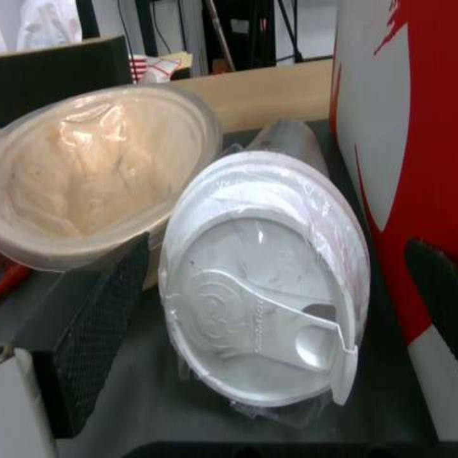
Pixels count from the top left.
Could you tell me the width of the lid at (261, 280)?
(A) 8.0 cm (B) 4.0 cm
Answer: A
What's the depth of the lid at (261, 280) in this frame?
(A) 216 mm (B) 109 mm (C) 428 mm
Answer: B
